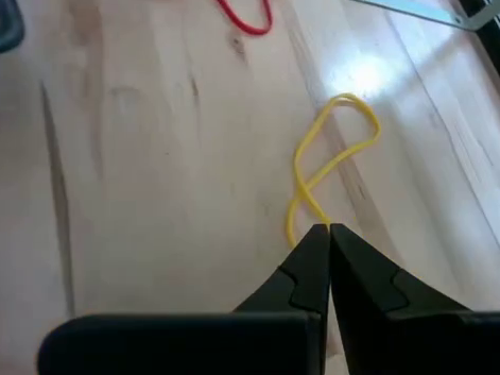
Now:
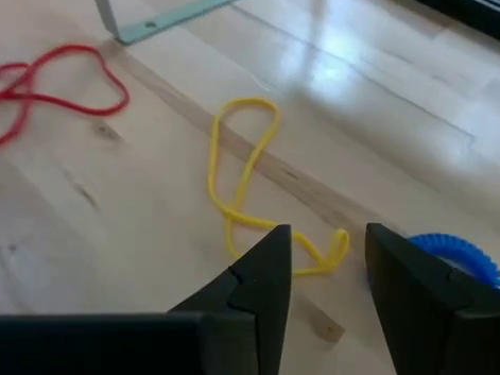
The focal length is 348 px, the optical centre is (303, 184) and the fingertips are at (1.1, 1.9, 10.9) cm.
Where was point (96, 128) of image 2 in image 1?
[231, 36]
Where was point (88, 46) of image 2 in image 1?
out of view
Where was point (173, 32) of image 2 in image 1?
[330, 0]
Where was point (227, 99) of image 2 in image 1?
[345, 90]
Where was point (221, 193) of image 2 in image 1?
[302, 169]
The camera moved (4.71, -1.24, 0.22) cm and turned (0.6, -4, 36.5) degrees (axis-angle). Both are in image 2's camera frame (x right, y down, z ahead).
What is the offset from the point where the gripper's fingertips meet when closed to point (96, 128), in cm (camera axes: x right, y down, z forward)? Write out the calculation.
Match in image 1: (231, 36)
Lens distortion: small
With the camera's turn undone = (231, 36) rotated by (-0.6, 4, -36.5) degrees = (184, 106)
Shift in x = 184 − 96 = 88 px
Pixels from centre = 184 − 303 = -119 px
Depth = (focal length × move right − pixels from centre × move ahead) ÷ shift = (348 × 4.71 − (-119) × 0.22) ÷ 88 = (1639.08 − (-26.18)) ÷ 88 = 1665.26 ÷ 88 = 18.9 cm
Right of the camera = (x − centre x) × depth ÷ focal length = (96 − 303) × 18.9 ÷ 348 = -11.2 cm
Down from the camera = (y − centre y) × depth ÷ focal length = (128 − 184) × 18.9 ÷ 348 = -3.0 cm
From the fingertips = (right, down, depth) − fingertips = (-11.2, -3.0, 18.9) − (1.1, 1.9, 10.9) = (-12.3, -4.9, 8.0) cm
Between the fingers? no
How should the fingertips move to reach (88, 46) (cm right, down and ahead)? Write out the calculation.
Match in image 1: out of view, so can't triangulate
Estimated depth ≈ 22.2 cm
Right of the camera ≈ -13.9 cm
Down from the camera ≈ -9.0 cm
From the fingertips = (right, down, depth) − fingertips = (-13.9, -9.0, 22.2) − (1.1, 1.9, 10.9) = (-15.0, -10.9, 11.3) cm
Between the fingers? no
